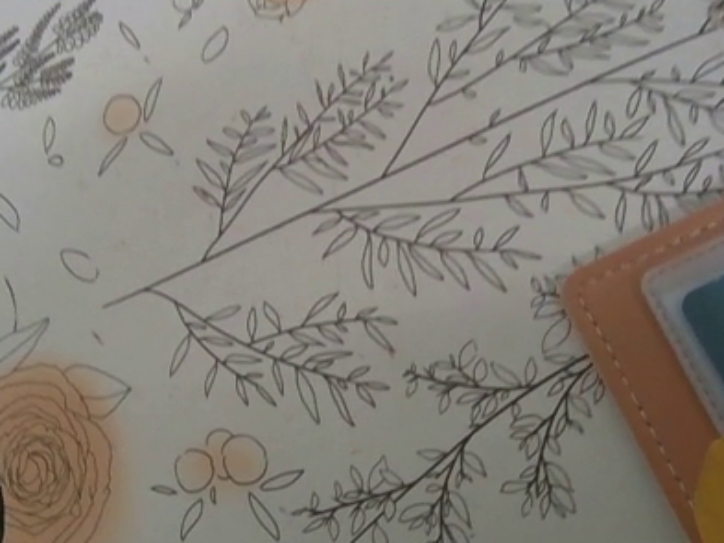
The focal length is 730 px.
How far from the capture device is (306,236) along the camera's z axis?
142 mm

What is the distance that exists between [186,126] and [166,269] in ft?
0.101

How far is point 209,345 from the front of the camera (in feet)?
0.475

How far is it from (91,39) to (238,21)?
3.6 cm

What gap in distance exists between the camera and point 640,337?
12.5 centimetres

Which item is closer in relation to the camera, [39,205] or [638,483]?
[638,483]

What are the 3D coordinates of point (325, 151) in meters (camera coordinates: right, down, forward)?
(-0.007, -0.024, 0.143)

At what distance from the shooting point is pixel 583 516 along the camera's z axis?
4.94 inches

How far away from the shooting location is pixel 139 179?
0.500ft

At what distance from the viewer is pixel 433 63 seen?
0.458 feet

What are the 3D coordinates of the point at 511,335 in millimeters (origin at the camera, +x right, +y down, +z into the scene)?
(26, 11, 131)

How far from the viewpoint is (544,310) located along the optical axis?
0.428 feet

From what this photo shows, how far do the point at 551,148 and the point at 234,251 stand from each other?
64 mm

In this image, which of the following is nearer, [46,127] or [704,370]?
[704,370]

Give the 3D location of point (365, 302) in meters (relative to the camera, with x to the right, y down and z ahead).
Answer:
(0.001, 0.006, 0.138)

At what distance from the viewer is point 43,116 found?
160mm

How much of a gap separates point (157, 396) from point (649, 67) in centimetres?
11.3

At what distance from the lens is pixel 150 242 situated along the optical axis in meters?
0.150

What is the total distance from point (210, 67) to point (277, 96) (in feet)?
0.057

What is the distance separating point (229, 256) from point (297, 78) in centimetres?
3.9

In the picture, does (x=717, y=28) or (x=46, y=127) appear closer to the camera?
(x=717, y=28)
